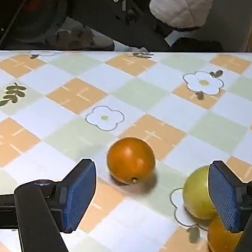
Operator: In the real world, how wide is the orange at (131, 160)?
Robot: 1.7 in
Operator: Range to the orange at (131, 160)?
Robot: 11.2 in
